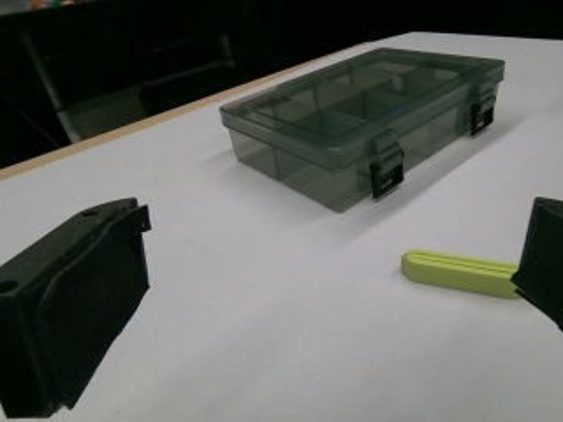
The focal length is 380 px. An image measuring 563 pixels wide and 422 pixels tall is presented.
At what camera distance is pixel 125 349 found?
0.591ft

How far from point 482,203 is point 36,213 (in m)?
0.322

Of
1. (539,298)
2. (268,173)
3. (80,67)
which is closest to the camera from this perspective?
(539,298)

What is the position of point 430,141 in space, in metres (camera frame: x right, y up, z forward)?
(0.108, 0.050, 0.269)

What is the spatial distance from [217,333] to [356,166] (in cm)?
12.3

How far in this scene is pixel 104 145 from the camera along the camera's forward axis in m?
0.407

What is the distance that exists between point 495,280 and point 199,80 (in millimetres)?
1390

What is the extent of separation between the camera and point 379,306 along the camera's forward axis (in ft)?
0.574

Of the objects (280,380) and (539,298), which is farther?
(280,380)

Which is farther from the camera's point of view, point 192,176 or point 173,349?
point 192,176

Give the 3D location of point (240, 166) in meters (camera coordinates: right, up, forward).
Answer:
(-0.034, 0.037, 0.319)

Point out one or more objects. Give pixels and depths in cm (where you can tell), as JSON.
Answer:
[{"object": "box", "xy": [365, 118]}, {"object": "clip", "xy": [460, 271], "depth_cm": 16.8}]

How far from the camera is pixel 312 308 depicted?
18.1cm

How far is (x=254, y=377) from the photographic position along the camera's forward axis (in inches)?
6.15

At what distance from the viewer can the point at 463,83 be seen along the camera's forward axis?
0.269 m

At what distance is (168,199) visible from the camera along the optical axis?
291mm

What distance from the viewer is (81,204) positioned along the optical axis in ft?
1.002

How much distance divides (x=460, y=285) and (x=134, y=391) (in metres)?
0.150
